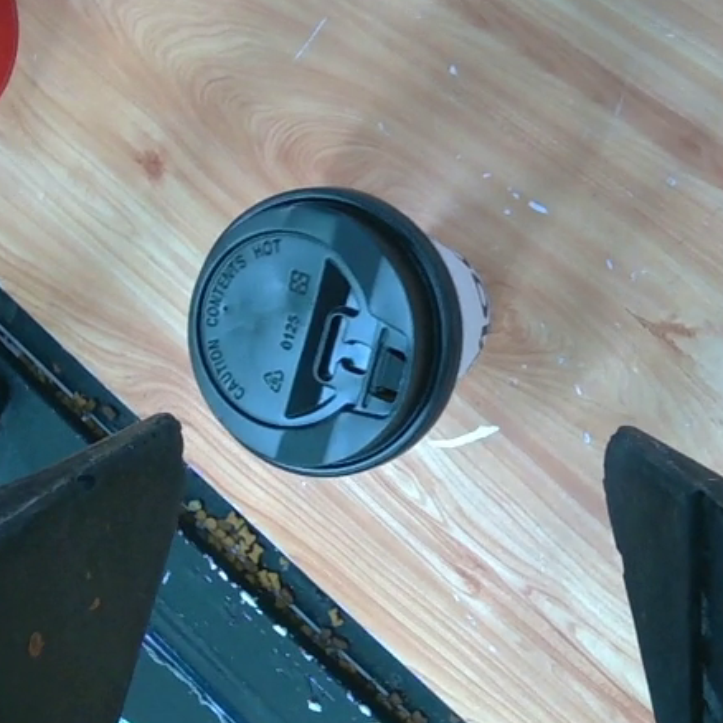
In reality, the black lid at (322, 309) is 8.6 cm wide.
